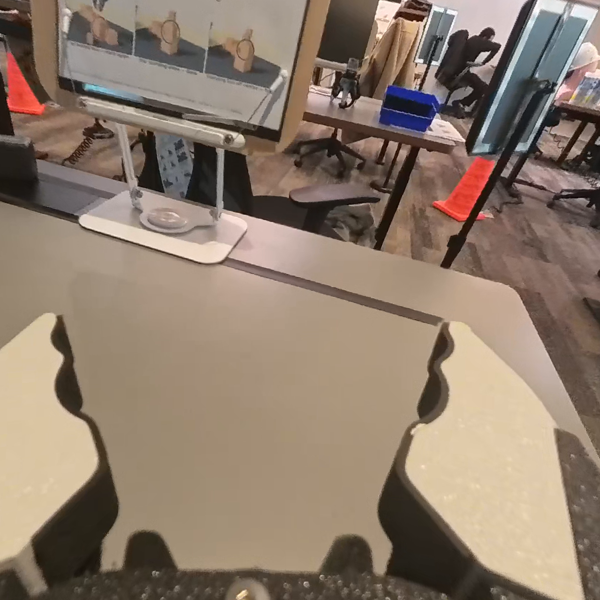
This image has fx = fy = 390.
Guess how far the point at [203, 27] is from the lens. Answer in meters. I'd estimate 0.447 m.
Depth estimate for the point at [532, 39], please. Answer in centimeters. I'd estimate 98.5 cm.
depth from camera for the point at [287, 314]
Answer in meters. 0.487 m from the camera.
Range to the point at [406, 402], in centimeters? It's 41.1 cm away.
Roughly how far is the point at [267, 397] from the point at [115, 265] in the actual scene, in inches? Approximately 10.8 in.
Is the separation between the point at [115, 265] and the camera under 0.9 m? Yes.
